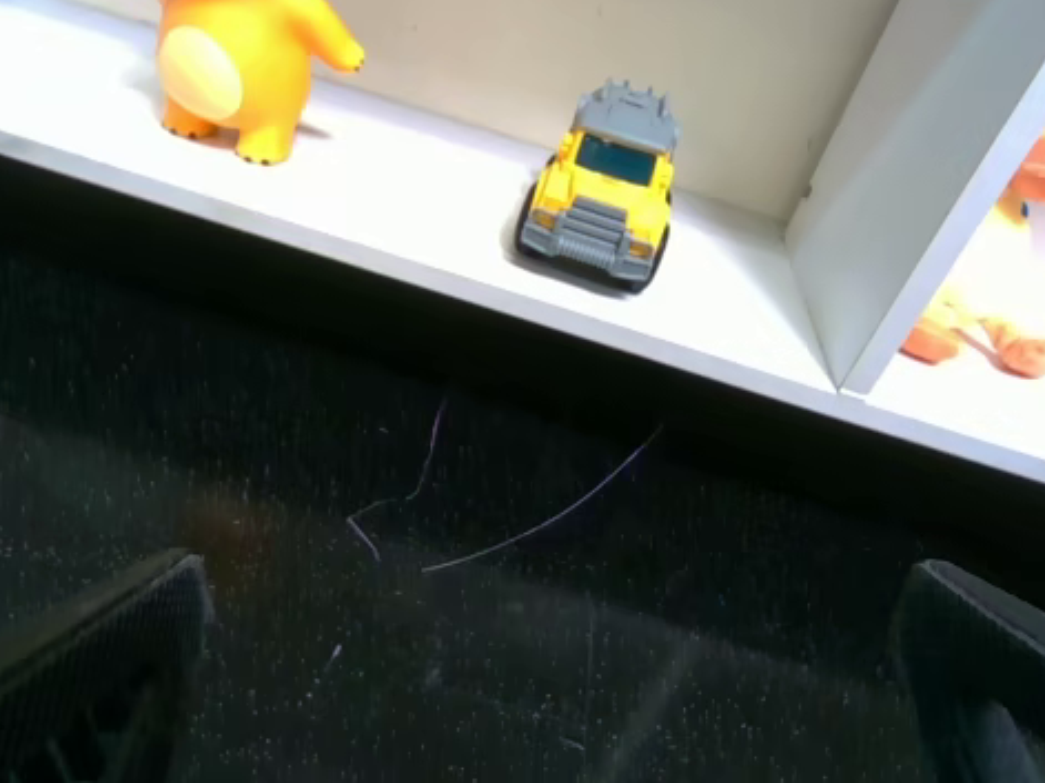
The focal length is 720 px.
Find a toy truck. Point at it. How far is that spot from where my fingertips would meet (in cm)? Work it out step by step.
Where the fingertips would meet: pixel (510, 651), depth ≈ 9.6 cm
Toy truck: pixel (602, 189), depth ≈ 29.3 cm
Forward = object depth − fingertip depth = 29.3 − 9.6 = 19.7 cm
Right of the fingertips ≈ 3.8 cm
Down from the fingertips ≈ -11.5 cm
Straight-line distance = √(forward² + right² + down²) = √(19.7² + 3.8² + (-11.5)²) = 23.1 cm
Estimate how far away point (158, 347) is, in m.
0.359
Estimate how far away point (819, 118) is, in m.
0.412
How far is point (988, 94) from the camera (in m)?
0.250
